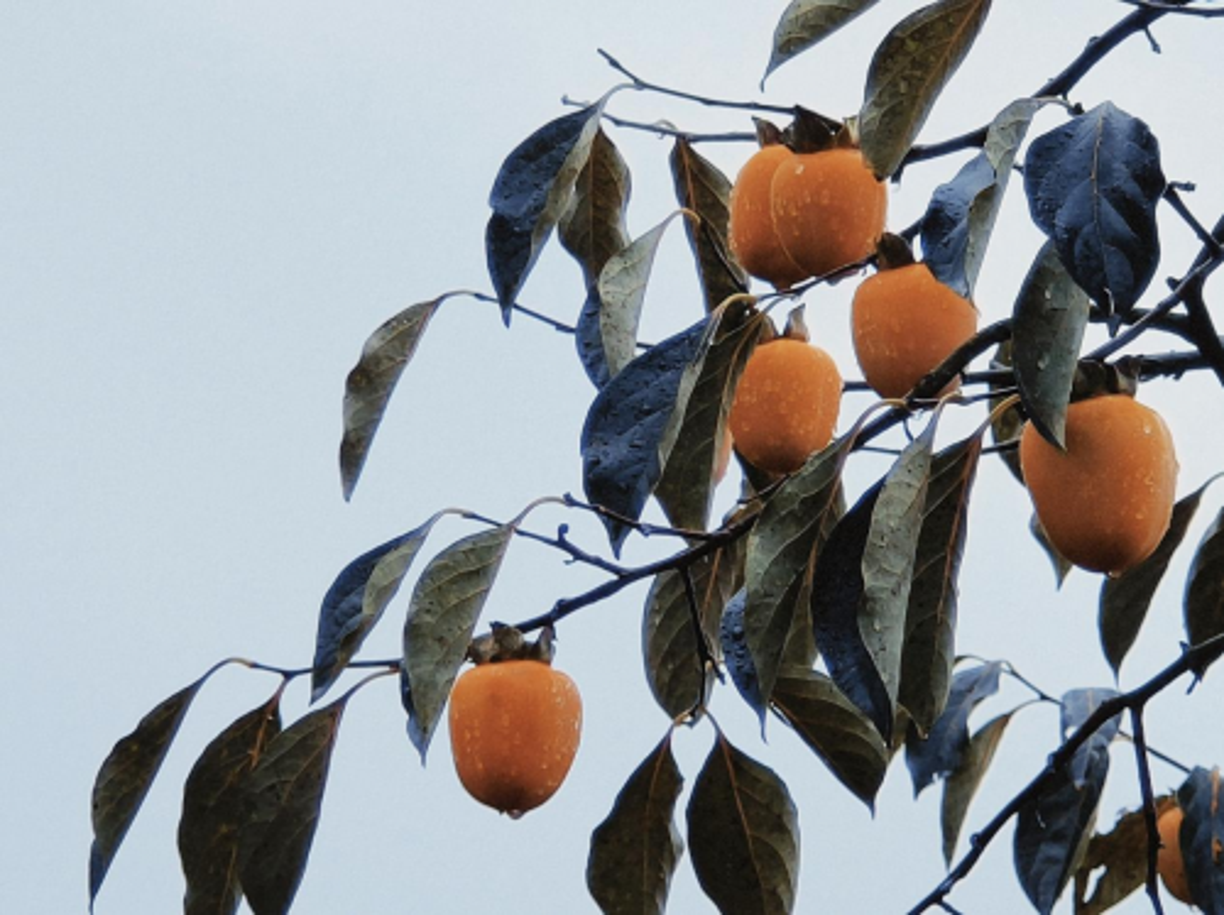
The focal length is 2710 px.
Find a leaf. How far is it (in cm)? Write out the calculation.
Position in the image: (936, 583)
Edges: (919, 727), (958, 444)
Size in the image = √((958 − 919)² + (727 − 444)²) = 286 px
Actual size ≈ 11.5 cm
Depth = focal length × actual size ÷ size in the image = 2710 × 11.5 ÷ 286 = 109.0 cm
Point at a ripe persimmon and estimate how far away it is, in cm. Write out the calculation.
Position in the image: (1102, 483)
Edges: (1100, 571), (1105, 395)
Size in the image = √((1105 − 1100)² + (571 − 395)²) = 176 px
Actual size ≈ 6.5 cm
Depth = focal length × actual size ÷ size in the image = 2710 × 6.5 ÷ 176 = 100.1 cm
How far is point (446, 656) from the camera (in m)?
1.10
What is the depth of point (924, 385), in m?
1.06
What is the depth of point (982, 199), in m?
0.91
